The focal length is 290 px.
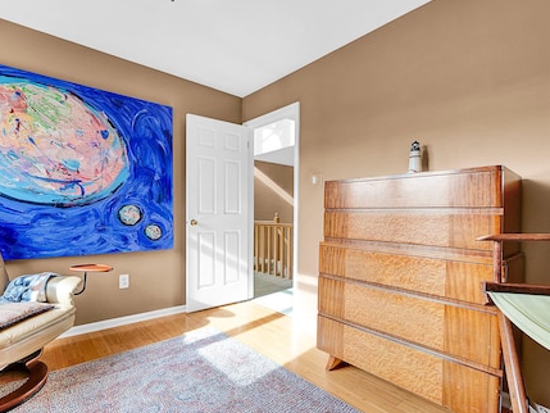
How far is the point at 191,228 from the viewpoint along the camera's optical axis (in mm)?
2893

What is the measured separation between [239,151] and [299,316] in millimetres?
1840

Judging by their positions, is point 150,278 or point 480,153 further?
point 150,278

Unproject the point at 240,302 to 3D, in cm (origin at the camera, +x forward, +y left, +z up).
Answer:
(324, 42, -109)

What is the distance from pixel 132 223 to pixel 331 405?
210 cm

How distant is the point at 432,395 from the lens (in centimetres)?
143

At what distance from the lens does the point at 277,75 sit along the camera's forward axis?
2.99 m

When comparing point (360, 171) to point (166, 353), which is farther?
point (360, 171)

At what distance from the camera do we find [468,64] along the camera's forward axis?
1874mm

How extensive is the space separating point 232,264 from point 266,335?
39.6 inches

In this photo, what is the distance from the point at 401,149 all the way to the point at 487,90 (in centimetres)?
55

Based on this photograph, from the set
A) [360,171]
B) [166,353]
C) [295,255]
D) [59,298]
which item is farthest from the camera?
[295,255]

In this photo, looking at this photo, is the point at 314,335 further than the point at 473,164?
Yes

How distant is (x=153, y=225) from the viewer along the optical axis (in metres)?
2.69

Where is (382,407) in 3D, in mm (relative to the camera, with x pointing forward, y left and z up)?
(1562, -556, -1067)

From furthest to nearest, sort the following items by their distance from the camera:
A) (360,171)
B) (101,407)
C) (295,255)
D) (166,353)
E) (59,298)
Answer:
(295,255)
(360,171)
(166,353)
(59,298)
(101,407)

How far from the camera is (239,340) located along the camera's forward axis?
226 cm

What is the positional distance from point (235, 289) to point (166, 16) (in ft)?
8.47

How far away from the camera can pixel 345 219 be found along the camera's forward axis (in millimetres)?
1850

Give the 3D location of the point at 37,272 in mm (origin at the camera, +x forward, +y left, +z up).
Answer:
(2081, 1843, -512)

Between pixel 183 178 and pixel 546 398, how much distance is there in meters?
2.98

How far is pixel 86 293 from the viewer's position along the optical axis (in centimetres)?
231

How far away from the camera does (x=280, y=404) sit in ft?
4.98
